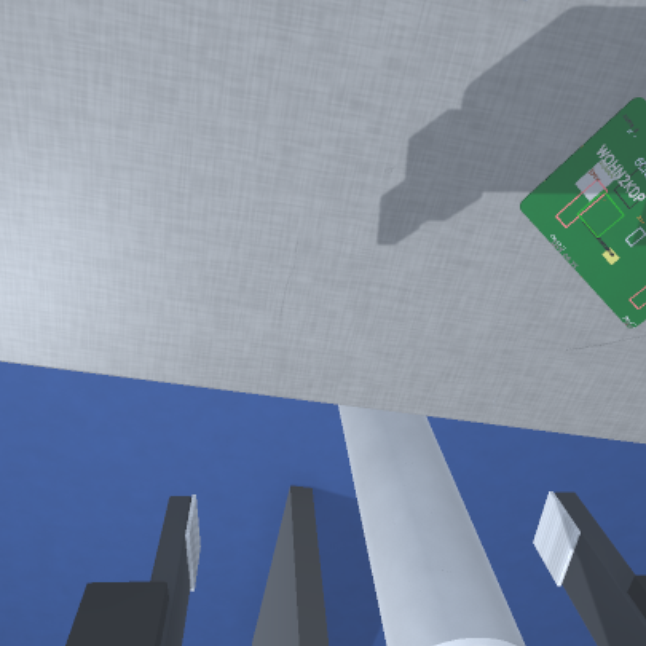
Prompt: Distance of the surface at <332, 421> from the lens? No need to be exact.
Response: Roughly 1262 mm from the viewpoint.

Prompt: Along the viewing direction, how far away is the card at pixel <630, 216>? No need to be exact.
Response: Close to 229 mm.

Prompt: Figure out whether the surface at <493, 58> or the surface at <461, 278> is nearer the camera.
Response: The surface at <493, 58> is closer to the camera.

